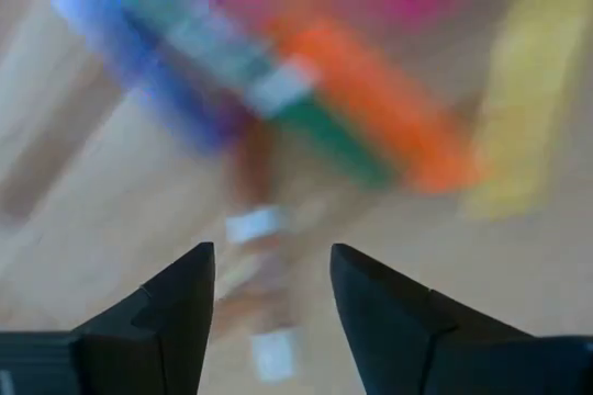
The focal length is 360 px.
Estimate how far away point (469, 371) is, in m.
0.05
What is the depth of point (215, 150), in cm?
13.8
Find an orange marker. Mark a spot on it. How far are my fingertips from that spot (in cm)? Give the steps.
Where the fingertips would meet: at (279, 263), depth ~ 11.0 cm
Orange marker: at (401, 120), depth ~ 12.4 cm
Ahead = object depth - fingertip depth = 12.4 - 11.0 = 1.4 cm
Right of the fingertips ~ 4.4 cm
Down from the fingertips ~ -4.7 cm
Distance = sqrt(ahead**2 + right**2 + down**2) = sqrt(1.4**2 + 4.4**2 + (-4.7)**2) = 6.6 cm
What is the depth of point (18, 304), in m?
0.18
